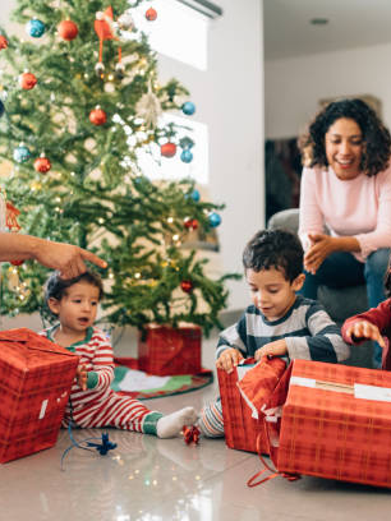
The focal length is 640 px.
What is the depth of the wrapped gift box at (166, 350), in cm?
265.0
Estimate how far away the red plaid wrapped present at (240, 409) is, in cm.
154.7
